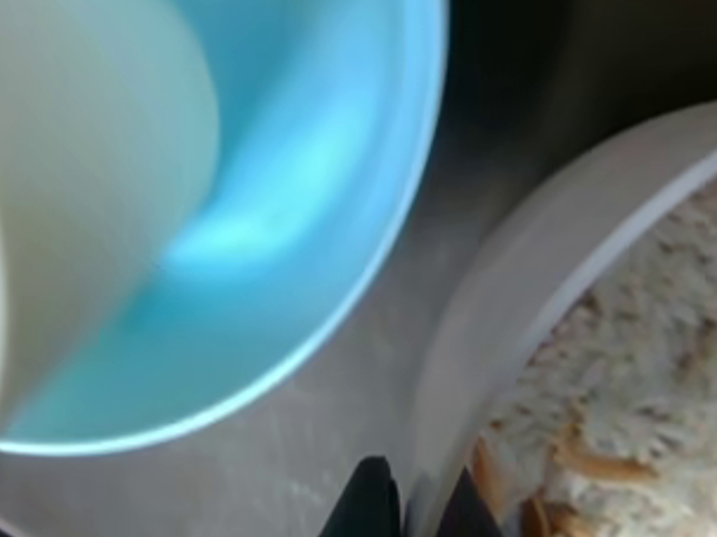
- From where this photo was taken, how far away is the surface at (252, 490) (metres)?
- around 0.169 m
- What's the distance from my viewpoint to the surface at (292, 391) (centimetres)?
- around 16.1 cm
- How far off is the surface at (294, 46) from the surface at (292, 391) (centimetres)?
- around 6.9 cm
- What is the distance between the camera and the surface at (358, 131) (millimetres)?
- around 144 mm
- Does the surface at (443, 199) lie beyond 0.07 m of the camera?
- yes
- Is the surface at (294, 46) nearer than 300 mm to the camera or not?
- yes
